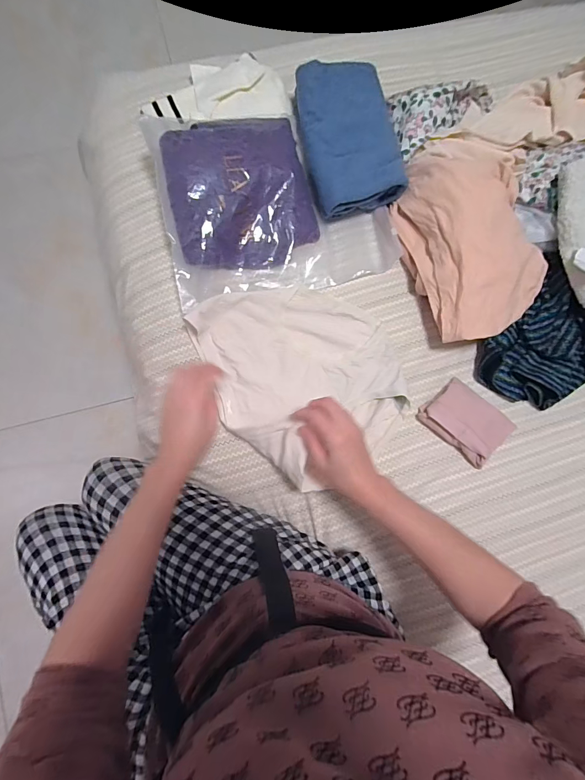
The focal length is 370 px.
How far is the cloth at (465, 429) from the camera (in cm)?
59.1
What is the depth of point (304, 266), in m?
0.540
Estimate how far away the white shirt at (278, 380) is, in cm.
56.1
